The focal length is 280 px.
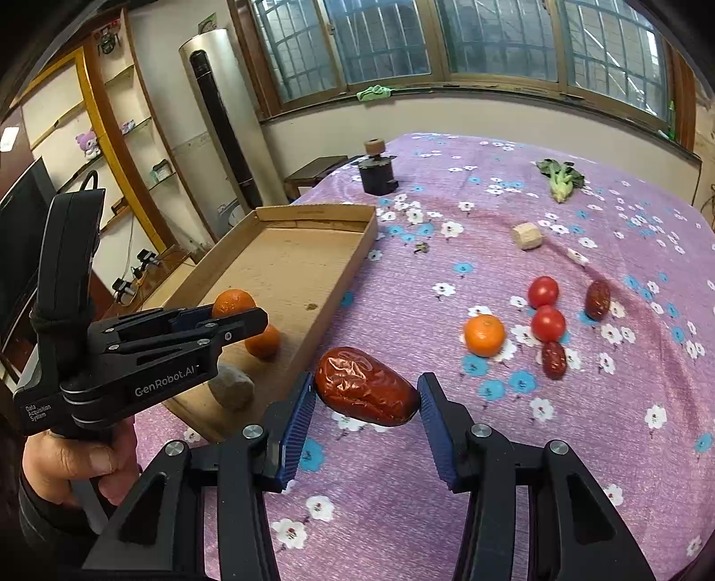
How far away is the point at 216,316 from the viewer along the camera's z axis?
0.179 m

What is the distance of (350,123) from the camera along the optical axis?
1385mm

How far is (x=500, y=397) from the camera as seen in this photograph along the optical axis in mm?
177

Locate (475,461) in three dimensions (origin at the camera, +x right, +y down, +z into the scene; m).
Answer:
(0.033, 0.045, 0.067)

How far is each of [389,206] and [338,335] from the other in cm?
21.9

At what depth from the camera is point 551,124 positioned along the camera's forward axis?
799 mm

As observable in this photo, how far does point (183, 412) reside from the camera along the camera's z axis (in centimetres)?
18.8

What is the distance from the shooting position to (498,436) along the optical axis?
7.2 cm

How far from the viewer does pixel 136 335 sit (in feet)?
0.457

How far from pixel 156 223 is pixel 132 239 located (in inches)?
9.00

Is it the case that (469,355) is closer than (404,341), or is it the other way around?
(469,355)

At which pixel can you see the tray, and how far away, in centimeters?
(286, 259), 33.9 centimeters

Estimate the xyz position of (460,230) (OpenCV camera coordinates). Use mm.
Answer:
(112, -91, 301)

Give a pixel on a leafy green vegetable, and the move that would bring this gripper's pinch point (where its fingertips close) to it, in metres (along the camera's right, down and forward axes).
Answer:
(560, 179), offset (0.326, -0.252, 0.209)

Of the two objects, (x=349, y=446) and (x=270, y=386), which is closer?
(x=349, y=446)

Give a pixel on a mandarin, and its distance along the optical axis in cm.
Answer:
(484, 335), 19.1 cm

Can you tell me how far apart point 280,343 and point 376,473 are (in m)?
0.148

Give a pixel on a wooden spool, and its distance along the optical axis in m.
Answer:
(375, 147), 0.386 m

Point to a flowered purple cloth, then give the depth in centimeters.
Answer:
[581,425], 14.2 centimeters

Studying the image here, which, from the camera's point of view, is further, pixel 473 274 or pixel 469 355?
pixel 473 274

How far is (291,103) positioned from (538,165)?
190.4cm

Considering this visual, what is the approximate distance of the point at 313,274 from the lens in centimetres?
31.1

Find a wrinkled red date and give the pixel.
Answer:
(367, 387)
